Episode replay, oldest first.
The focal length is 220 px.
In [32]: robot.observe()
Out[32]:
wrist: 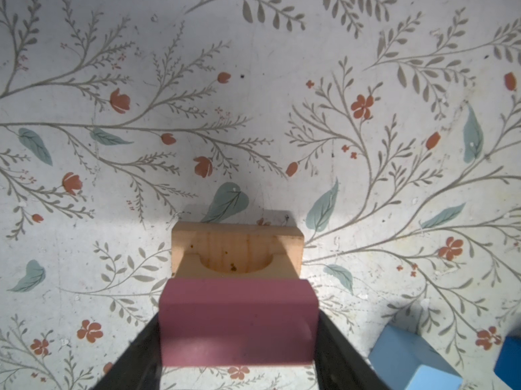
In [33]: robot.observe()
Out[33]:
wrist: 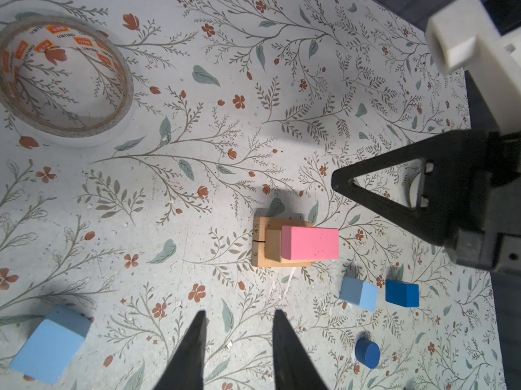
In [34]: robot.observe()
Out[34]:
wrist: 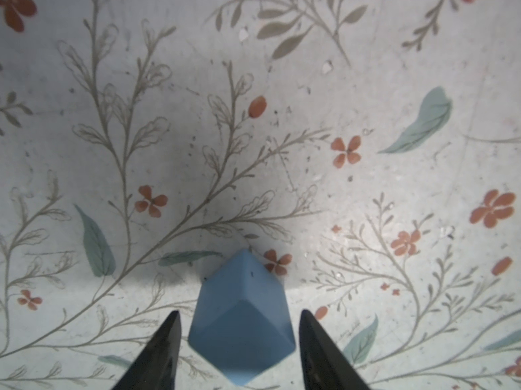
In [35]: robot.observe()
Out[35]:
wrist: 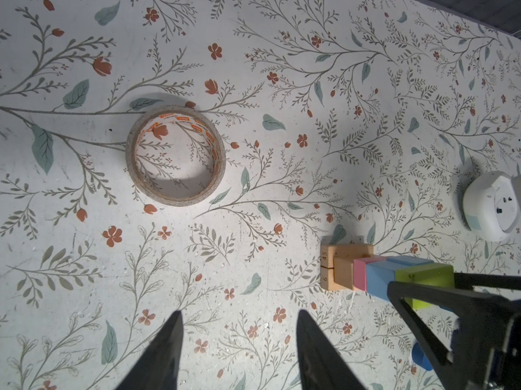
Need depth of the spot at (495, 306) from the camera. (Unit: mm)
139 millimeters
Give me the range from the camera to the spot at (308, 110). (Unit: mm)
302 millimeters
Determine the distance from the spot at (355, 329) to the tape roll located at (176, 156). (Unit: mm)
309 millimeters
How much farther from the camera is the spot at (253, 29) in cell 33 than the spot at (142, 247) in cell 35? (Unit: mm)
77 millimeters
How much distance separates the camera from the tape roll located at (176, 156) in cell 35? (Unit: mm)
226 millimeters
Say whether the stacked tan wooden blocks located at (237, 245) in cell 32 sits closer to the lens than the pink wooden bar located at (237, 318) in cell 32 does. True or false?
false
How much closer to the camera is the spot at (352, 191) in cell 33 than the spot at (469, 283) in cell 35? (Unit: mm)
42 millimeters
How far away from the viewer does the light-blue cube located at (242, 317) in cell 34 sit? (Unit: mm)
77 millimeters
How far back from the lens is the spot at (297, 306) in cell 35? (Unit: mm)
278 millimeters
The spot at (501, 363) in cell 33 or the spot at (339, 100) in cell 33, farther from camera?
the spot at (501, 363) in cell 33
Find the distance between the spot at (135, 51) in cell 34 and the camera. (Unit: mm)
77 millimeters
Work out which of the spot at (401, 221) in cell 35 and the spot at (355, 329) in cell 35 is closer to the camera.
the spot at (355, 329) in cell 35
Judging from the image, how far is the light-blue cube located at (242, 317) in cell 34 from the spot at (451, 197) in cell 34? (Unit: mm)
97 millimeters
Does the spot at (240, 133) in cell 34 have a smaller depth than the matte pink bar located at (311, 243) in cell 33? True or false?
true
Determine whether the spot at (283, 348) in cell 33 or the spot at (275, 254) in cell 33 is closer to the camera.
the spot at (283, 348) in cell 33
